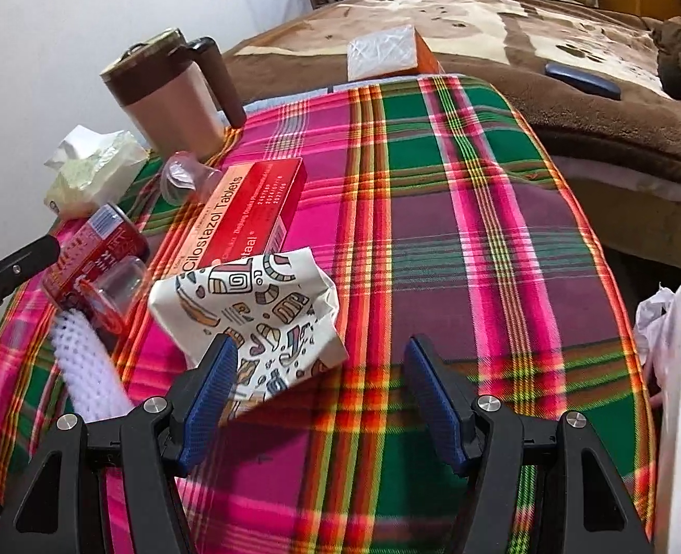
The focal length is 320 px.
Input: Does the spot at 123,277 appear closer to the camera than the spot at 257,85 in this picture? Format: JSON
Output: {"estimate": true}
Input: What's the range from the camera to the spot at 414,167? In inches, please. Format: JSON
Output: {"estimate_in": 7.8}
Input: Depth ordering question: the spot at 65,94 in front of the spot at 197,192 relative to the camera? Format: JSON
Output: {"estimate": false}
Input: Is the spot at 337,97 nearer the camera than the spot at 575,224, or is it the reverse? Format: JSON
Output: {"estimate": "spot at 575,224"}
